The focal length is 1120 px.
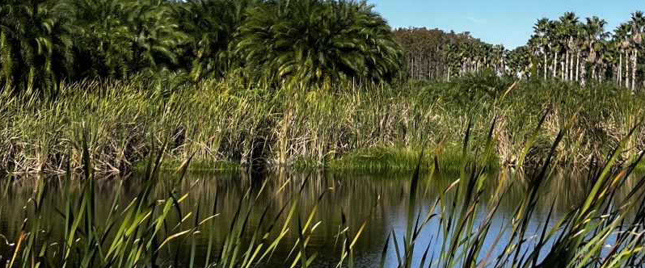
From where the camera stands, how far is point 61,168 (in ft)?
65.9

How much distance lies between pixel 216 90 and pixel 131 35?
32.6 ft

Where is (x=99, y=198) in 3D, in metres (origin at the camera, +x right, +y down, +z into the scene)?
(-3.66, 1.08, 19.38)

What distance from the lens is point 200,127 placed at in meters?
23.5

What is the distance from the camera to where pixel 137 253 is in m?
2.79

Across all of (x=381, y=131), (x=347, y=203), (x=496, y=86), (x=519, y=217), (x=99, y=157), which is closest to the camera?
(x=519, y=217)

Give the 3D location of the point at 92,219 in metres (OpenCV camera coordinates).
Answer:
(-0.48, 0.18, 2.45)

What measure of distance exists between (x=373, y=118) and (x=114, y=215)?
2374 centimetres

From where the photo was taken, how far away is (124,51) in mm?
37093

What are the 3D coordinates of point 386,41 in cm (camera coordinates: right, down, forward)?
(197, -281, 3425)

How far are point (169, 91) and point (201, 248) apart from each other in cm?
1892

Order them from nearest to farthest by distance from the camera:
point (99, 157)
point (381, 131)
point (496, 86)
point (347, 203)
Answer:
point (347, 203) → point (99, 157) → point (381, 131) → point (496, 86)

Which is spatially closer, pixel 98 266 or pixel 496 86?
pixel 98 266

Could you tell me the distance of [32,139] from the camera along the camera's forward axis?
66.6 ft

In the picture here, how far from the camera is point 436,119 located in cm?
2697

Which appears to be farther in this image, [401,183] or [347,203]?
[401,183]

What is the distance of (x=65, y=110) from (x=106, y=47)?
15908 mm

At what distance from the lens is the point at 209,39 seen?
4051 centimetres

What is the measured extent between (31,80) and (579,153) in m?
13.2

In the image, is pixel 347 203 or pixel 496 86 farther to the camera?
pixel 496 86

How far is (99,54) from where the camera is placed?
37.0m

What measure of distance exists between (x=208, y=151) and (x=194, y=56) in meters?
18.1

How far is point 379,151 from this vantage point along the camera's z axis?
2549 cm
